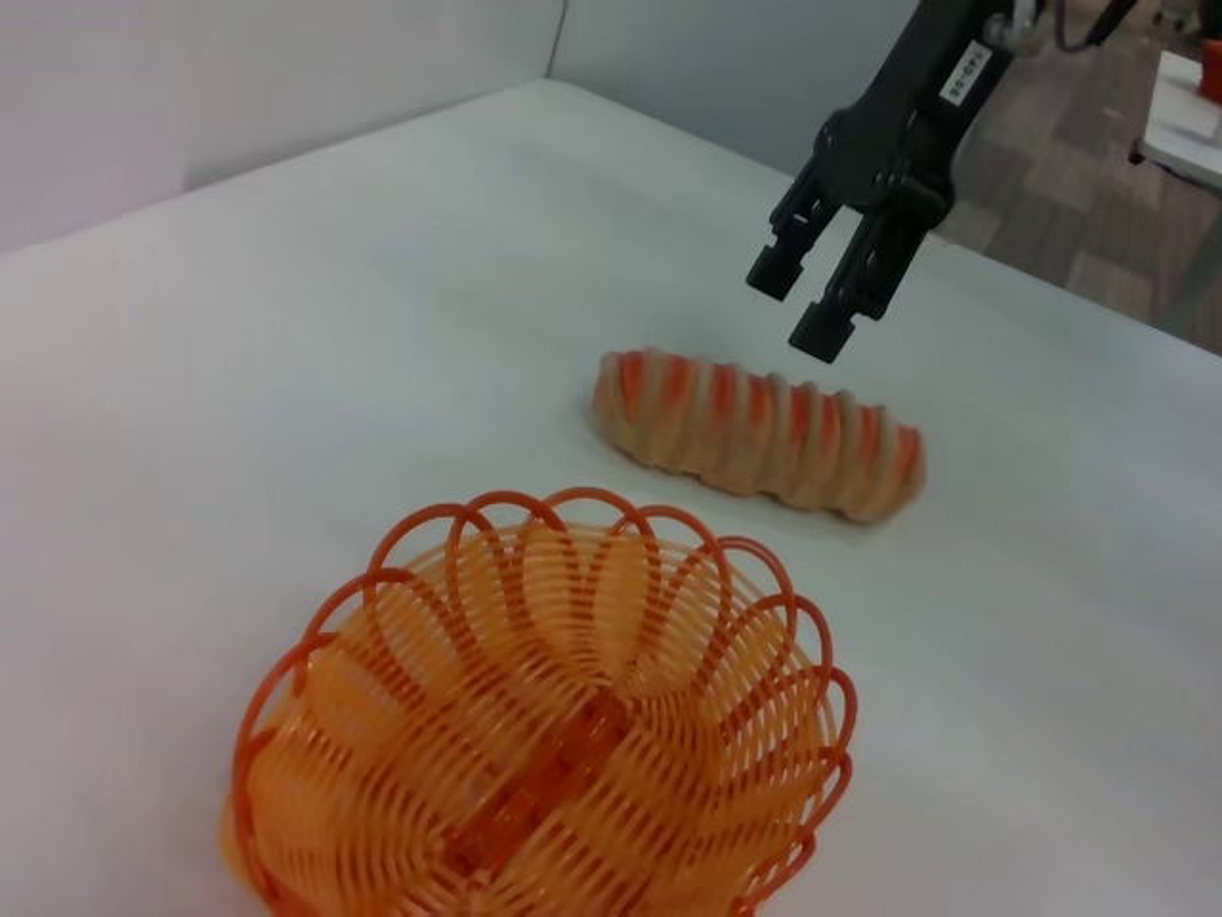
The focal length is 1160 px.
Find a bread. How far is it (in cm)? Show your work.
Location: (755, 430)
Edge pixels: (591, 397), (924, 474)
Size in pixels = √((924 - 591)² + (474 - 397)²) = 342 px
True size ≈ 13.6 cm
Depth = focal length × true size / size in pixels = 1160 × 13.6 / 342 = 46.1 cm
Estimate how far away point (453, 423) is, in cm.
45.4
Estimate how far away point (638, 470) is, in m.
0.462
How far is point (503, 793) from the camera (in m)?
0.298
